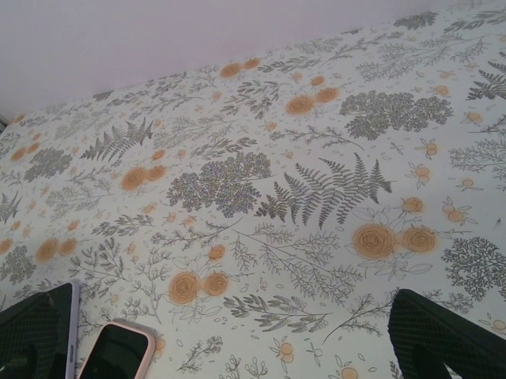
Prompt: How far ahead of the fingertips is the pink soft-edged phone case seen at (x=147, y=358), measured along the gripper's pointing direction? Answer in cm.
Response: Close to 17.4 centimetres.

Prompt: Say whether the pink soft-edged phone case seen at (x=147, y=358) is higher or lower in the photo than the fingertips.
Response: The pink soft-edged phone case seen at (x=147, y=358) is lower in the photo.

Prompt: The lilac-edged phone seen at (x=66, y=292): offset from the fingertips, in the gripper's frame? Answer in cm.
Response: In gripper coordinates, the offset from the fingertips to the lilac-edged phone seen at (x=66, y=292) is 21.1 centimetres to the left, 23.7 centimetres down and 26.7 centimetres forward.

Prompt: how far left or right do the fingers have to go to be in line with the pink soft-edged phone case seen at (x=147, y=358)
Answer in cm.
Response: 8.3 centimetres to the left to line up with the pink soft-edged phone case seen at (x=147, y=358).

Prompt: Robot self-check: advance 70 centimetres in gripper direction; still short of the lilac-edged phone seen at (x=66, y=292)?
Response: nope

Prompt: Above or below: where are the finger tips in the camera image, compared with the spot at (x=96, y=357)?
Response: In the camera image, the finger tips are above the spot at (x=96, y=357).

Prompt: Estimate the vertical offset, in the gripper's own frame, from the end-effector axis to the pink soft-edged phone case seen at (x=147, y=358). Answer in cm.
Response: The TCP, moving up or down in the end effector's frame to center on the pink soft-edged phone case seen at (x=147, y=358), needs to go 24.1 centimetres down.

